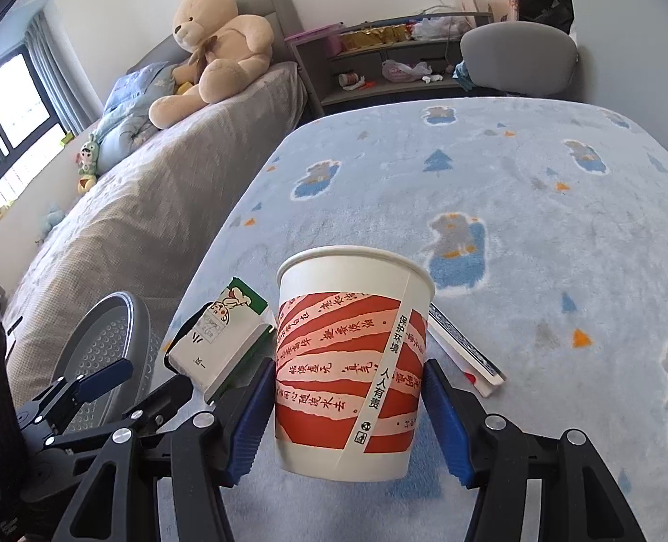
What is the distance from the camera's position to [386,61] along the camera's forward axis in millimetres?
1068

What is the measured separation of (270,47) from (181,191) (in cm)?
101.7

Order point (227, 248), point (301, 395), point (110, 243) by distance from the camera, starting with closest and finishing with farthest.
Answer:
point (301, 395) < point (227, 248) < point (110, 243)

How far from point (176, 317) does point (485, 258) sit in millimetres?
295

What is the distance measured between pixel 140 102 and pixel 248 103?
0.87 meters

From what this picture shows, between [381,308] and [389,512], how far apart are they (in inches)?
4.60

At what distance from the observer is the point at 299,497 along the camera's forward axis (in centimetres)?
13.4

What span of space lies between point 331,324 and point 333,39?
5.407ft

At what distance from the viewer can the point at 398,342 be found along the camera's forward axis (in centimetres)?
9.6

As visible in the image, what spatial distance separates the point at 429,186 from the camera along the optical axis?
10.98 inches

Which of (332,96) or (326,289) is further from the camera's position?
(332,96)

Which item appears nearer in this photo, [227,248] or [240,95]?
[227,248]

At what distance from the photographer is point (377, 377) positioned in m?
0.09

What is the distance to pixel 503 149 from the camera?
0.951ft

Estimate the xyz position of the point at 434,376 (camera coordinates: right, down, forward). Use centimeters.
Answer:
(3.6, 3.8, 9.6)

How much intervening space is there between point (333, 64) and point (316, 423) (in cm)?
160.9

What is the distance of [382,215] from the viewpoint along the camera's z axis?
27.0 cm

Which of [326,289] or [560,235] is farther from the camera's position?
[560,235]

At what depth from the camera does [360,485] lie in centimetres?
13.1

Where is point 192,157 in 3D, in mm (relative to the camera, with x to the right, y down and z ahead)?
(-422, -342, 761)

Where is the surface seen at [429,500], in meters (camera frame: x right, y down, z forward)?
(0.049, 0.119, 0.113)

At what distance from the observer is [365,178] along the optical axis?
0.32 metres

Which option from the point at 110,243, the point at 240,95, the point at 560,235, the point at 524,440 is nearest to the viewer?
the point at 524,440
